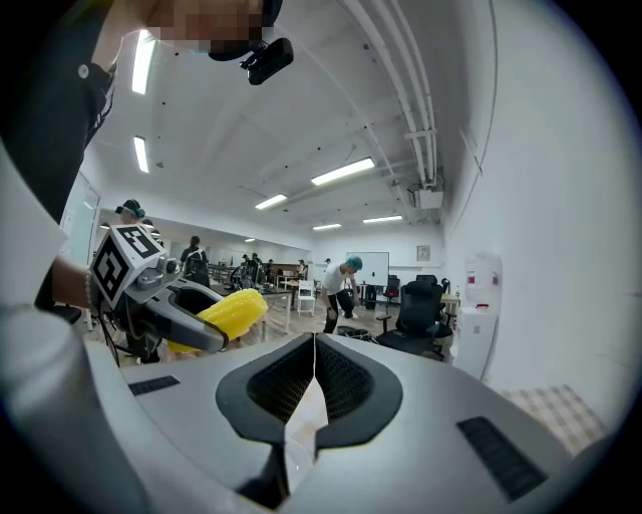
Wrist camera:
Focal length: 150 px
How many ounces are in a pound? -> 16 ounces
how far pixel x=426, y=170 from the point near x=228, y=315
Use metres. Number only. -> 3.24
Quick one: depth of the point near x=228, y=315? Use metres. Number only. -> 0.14
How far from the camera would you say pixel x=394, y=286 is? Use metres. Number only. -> 4.93
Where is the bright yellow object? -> The yellow object is in the jaws of the other gripper on the left.
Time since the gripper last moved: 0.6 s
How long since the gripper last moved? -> 0.6 s
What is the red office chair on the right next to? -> The chair is black, and it's near a white water dispenser.
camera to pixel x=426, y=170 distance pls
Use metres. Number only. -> 2.13
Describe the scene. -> A fisheye view shows a white-walled room with strip lights on the ceiling, office chairs and several people. Gripper jaws are at the bottom, and another gripper with a black-and-white marker is on the left. A person in a light top and a blue-green cap is bending over in the background.
